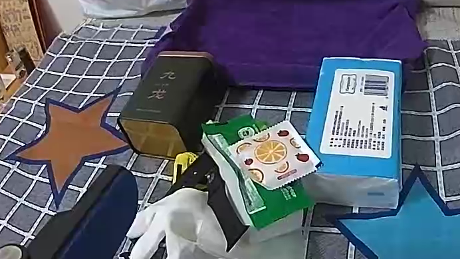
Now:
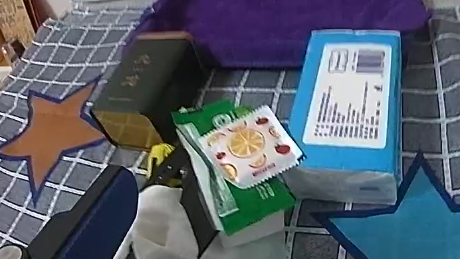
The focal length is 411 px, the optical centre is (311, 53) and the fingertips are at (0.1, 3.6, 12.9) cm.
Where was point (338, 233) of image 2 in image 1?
[348, 232]
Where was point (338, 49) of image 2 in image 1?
[347, 74]
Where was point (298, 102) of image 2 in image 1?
[314, 118]
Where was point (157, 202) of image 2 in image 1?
[186, 203]
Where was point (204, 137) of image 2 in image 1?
[232, 146]
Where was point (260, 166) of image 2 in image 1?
[284, 171]
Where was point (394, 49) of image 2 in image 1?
[396, 75]
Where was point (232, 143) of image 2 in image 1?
[258, 152]
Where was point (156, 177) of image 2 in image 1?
[182, 182]
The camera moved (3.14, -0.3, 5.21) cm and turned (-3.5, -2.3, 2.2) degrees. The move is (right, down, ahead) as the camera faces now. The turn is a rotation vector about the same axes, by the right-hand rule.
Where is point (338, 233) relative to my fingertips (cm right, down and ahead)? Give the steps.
Match in image 1: (348, 232)
Lens distortion: large, but it mostly cancels out here
Without the rotation = (348, 232) rotated by (3.5, 2.3, -2.2) degrees = (370, 202)
Disparity in x = 370 - 338 = 32 px
Pixels from centre = 370 - 311 = 59 px
Depth = (focal length × move right - pixels from centre × move ahead) / disparity = (411 × 3.14 - 59 × 5.21) / 32 = (1290.54 - 307.39) / 32 = 983.15 / 32 = 30.7 cm
Right of the camera ≈ 2.1 cm
Down from the camera ≈ 14.5 cm
Offset = (right, down, depth) - fingertips = (2.1, 14.5, 30.7) - (0.1, 3.6, 12.9) = (2.0, 10.9, 17.8) cm
Between the fingers? no
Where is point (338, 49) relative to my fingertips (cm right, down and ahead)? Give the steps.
Match in image 1: (347, 74)
Lens distortion: small
Without the rotation = (347, 74) rotated by (3.5, 2.3, -2.2) degrees = (364, 47)
Disparity in x = 364 - 338 = 26 px
Pixels from centre = 364 - 311 = 53 px
Depth = (focal length × move right - pixels from centre × move ahead) / disparity = (411 × 3.14 - 53 × 5.21) / 26 = (1290.54 - 276.13) / 26 = 1014.41 / 26 = 39.0 cm
Right of the camera = (x - centre x) × depth / focal length = (338 - 311) × 39.0 / 411 = 2.6 cm
Down from the camera = (y - centre y) × depth / focal length = (49 - 53) × 39.0 / 411 = -0.4 cm
Offset = (right, down, depth) - fingertips = (2.6, -0.4, 39.0) - (0.1, 3.6, 12.9) = (2.5, -4.0, 26.1) cm
Between the fingers? no
